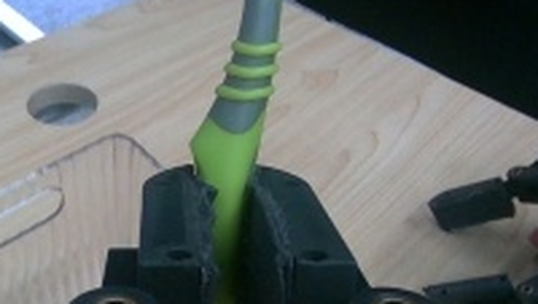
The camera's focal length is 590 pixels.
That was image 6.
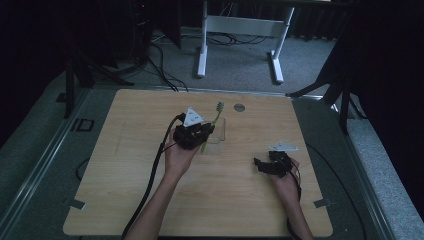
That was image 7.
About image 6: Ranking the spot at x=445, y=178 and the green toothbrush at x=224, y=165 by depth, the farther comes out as the spot at x=445, y=178.
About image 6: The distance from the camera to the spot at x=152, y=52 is 468 millimeters.
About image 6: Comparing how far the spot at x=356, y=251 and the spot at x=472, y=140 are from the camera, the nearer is the spot at x=356, y=251.
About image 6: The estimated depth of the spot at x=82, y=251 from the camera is 220 millimeters.
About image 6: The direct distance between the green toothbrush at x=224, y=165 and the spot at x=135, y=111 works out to 320 millimeters.
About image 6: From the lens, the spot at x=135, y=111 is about 406 millimeters away.
